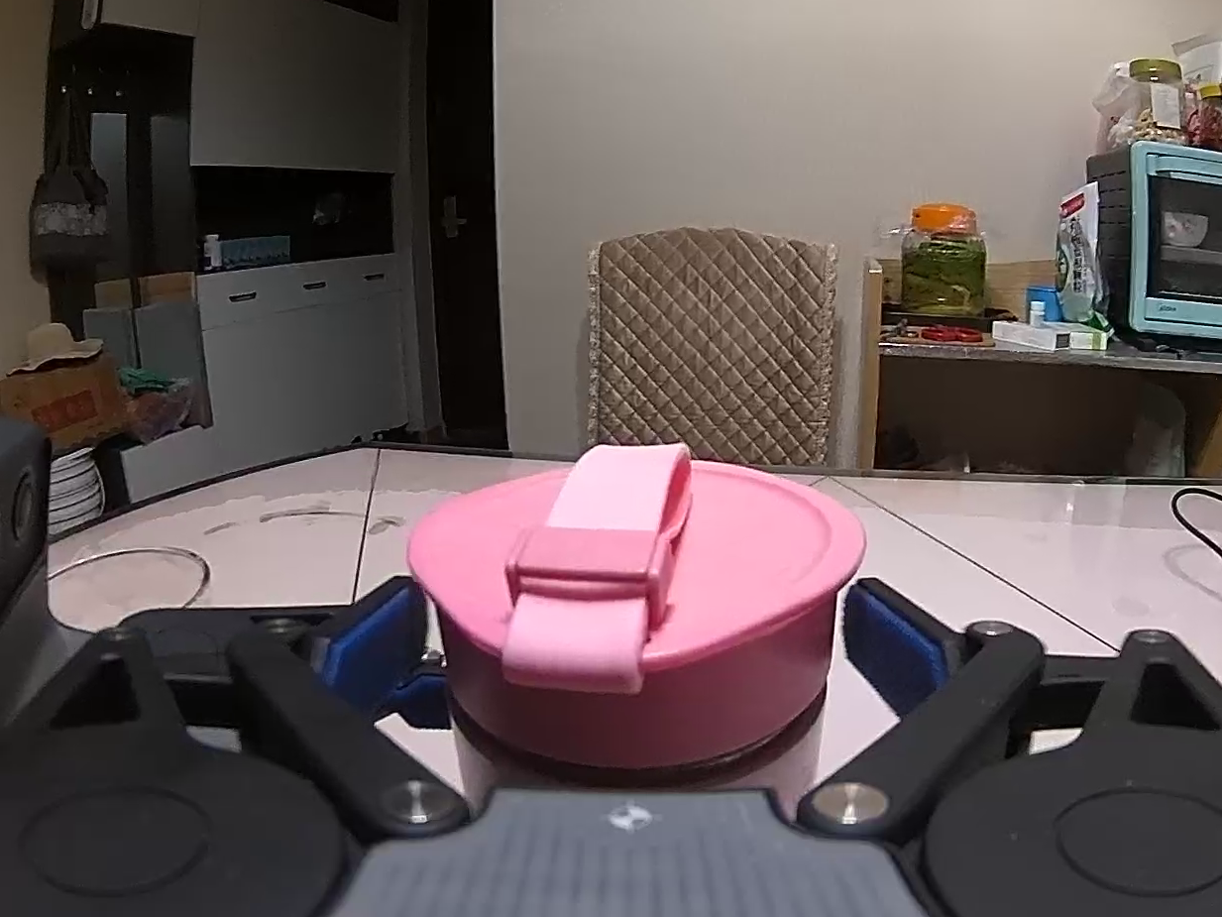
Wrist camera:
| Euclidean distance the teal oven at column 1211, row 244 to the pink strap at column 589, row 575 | 1187 millimetres |
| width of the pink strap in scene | 23 millimetres |
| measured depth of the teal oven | 845 millimetres |
